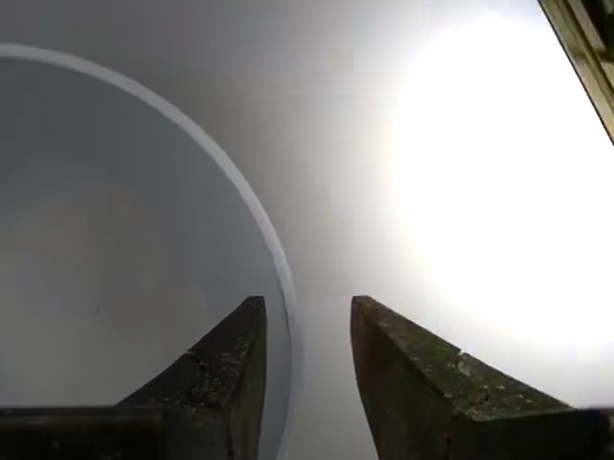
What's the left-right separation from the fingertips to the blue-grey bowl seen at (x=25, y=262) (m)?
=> Left: 0.103 metres.
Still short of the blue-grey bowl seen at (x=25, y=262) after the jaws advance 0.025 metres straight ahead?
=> Yes.
